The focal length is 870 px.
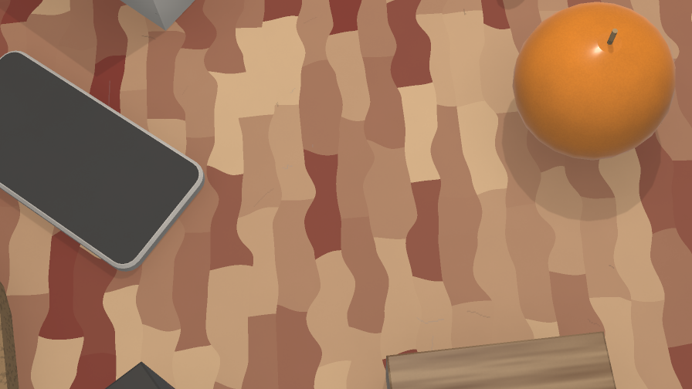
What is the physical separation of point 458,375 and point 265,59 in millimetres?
222

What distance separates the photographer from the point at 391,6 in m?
0.514

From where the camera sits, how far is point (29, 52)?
51.1 centimetres

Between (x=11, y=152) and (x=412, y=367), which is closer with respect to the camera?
(x=412, y=367)

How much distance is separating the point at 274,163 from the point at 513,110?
0.136 meters

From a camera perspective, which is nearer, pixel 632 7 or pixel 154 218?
pixel 154 218

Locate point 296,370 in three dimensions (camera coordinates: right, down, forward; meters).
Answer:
(-0.025, 0.088, 0.434)

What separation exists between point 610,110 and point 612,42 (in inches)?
1.27

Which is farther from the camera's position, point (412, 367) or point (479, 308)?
point (479, 308)

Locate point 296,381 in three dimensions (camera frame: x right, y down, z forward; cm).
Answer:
(-2.4, 9.3, 43.2)

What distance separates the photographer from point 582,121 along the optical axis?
1.373 ft

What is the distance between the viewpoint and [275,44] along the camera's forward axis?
507 millimetres

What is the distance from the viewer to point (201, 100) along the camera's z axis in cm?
49.5

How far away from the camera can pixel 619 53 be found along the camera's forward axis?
1.352ft

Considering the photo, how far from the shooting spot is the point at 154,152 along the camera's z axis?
0.474 m

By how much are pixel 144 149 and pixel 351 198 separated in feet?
0.382

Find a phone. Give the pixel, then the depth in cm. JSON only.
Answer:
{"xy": [88, 165], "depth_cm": 47.3}

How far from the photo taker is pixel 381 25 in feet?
1.673
